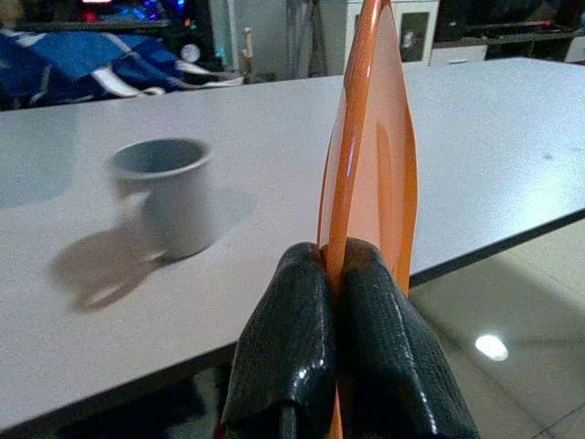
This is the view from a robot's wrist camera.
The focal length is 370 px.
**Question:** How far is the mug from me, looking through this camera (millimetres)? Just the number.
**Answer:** 277

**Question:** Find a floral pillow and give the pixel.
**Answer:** not in view

